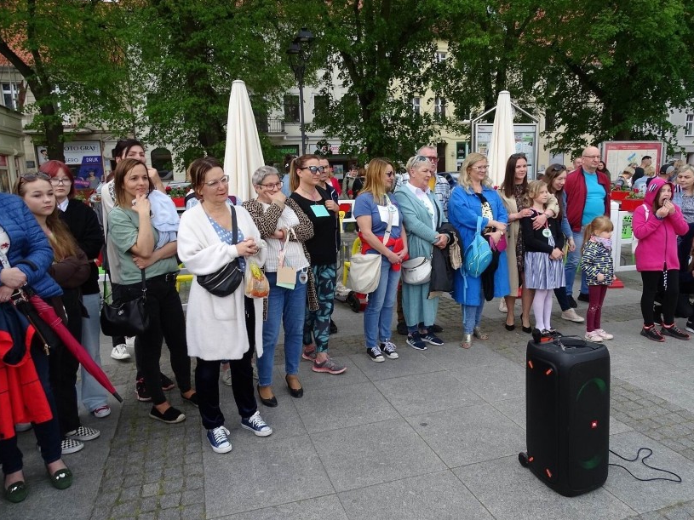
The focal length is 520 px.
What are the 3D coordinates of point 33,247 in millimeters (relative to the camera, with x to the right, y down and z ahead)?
(-1815, -74, 3016)

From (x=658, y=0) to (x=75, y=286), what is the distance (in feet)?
54.8

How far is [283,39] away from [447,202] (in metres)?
11.8

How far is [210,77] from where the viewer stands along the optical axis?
13.6 metres

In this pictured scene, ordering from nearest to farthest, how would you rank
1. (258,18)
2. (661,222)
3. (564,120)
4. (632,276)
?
(661,222) < (632,276) < (258,18) < (564,120)

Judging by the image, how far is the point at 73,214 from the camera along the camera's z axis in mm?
3732

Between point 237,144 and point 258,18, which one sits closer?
point 237,144

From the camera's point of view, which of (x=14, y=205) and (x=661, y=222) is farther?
(x=661, y=222)

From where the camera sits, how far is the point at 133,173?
3566 millimetres

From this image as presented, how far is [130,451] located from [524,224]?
4.22 metres

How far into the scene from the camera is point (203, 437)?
369 cm

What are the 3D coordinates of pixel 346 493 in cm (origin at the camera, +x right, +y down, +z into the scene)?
(0, 133, 297)

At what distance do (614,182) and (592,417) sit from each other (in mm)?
12432

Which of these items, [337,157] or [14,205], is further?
[337,157]

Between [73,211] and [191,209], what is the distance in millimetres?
1092

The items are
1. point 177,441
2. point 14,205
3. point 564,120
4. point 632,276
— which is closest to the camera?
point 14,205

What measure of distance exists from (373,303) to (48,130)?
15.6 m

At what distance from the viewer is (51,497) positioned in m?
3.02

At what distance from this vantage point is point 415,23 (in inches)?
591

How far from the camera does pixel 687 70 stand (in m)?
15.9

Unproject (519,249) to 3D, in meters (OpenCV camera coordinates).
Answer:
(1.94, -0.11, 5.78)

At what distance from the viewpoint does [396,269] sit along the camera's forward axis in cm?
506

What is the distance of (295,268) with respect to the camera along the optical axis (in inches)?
155
